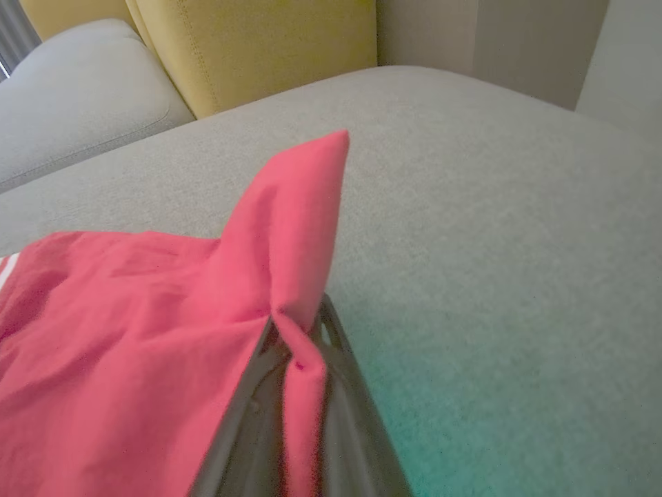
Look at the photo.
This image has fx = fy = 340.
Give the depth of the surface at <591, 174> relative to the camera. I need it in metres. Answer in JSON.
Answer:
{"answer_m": 0.222}
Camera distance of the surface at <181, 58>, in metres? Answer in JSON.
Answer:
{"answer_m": 0.511}
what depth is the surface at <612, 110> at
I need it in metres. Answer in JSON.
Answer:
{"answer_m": 0.576}
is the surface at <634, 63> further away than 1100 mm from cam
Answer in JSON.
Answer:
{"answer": false}
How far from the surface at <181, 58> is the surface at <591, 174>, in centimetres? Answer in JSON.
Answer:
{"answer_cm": 53.8}
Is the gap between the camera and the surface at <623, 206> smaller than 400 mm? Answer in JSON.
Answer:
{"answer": true}
